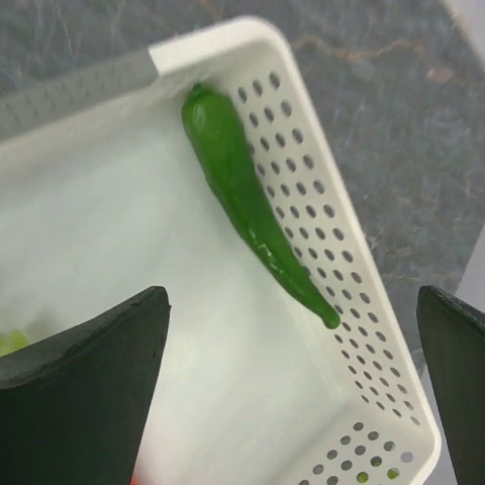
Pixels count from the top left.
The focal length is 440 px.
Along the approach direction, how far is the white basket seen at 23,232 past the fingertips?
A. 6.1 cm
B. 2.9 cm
A
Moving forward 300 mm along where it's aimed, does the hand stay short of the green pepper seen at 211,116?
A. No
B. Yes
A
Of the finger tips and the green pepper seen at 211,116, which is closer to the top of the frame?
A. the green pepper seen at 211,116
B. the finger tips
A
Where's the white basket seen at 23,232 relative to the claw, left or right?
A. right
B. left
B
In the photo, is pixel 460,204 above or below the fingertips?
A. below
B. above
B
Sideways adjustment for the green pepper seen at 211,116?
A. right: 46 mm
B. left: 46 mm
B
